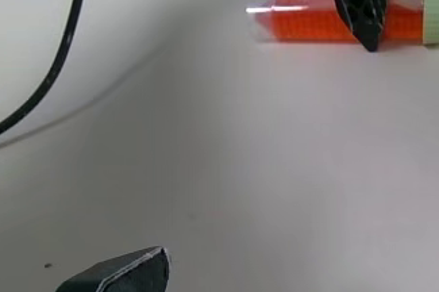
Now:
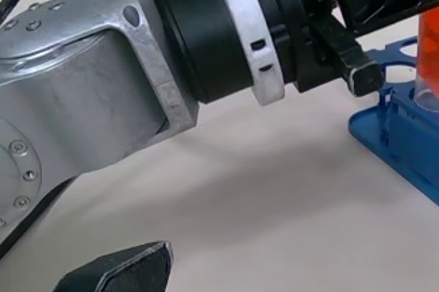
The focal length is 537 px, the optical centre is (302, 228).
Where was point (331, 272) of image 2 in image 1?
out of view
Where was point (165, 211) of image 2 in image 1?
[332, 84]
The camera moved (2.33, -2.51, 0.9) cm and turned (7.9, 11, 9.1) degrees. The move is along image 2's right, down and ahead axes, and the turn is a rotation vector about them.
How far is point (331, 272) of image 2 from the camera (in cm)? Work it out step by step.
Same point in image 1: out of view, so can't triangulate
Estimated depth ≈ 23.6 cm
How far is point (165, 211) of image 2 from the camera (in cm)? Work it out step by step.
Same point in image 1: (332, 84)
Lens distortion: small
Corrected for the turn = (332, 84) rotated by (-7.9, -11, -9.1) degrees = (212, 165)
Disparity in x = 212 - 165 = 47 px
Pixels from centre = 212 - 302 = -90 px
Depth = (focal length * move right - pixels from centre * move ahead) / disparity = (537 * 2.33 - (-90) * 0.9) / 47 = (1251.21 - (-81)) / 47 = 1332.21 / 47 = 28.3 cm
